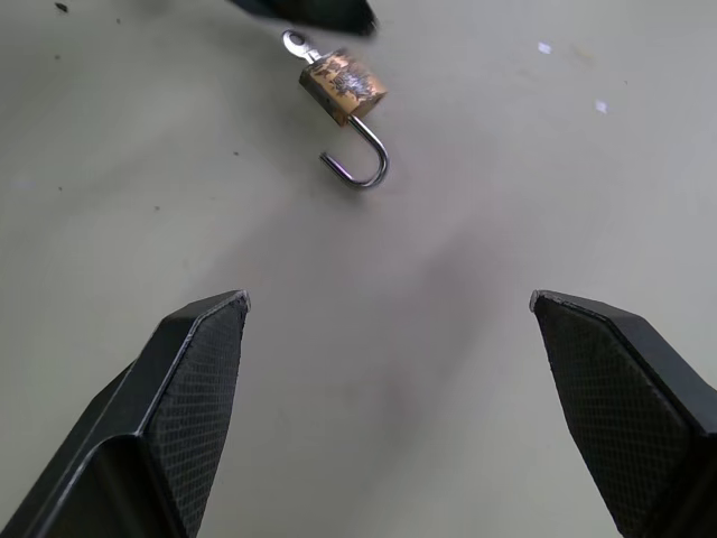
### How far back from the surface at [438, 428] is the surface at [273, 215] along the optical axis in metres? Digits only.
0.027

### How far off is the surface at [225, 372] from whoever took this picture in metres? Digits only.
0.086

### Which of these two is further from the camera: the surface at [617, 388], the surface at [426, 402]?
surface at [426, 402]

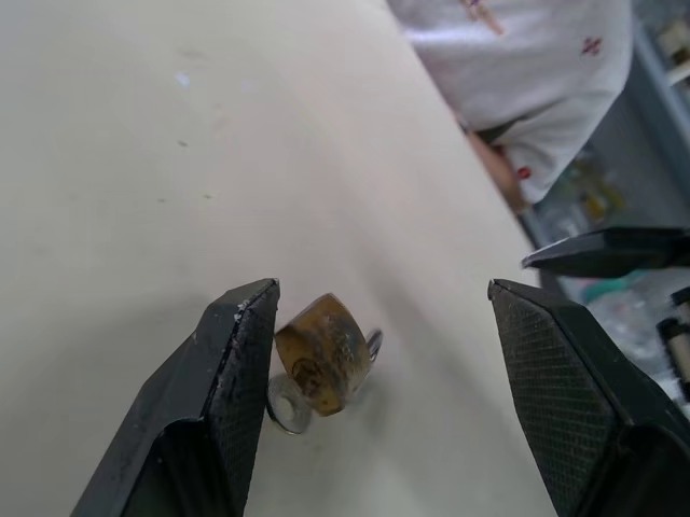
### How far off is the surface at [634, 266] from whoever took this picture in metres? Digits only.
0.183

